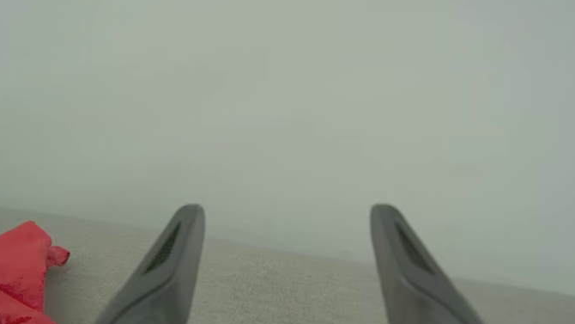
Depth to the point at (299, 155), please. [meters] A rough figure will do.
0.60 meters
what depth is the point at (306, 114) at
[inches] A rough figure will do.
23 inches
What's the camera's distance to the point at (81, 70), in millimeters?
616 millimeters
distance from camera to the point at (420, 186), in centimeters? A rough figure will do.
58 centimeters
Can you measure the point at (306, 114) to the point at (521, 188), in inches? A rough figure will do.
12 inches
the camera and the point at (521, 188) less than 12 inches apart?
no
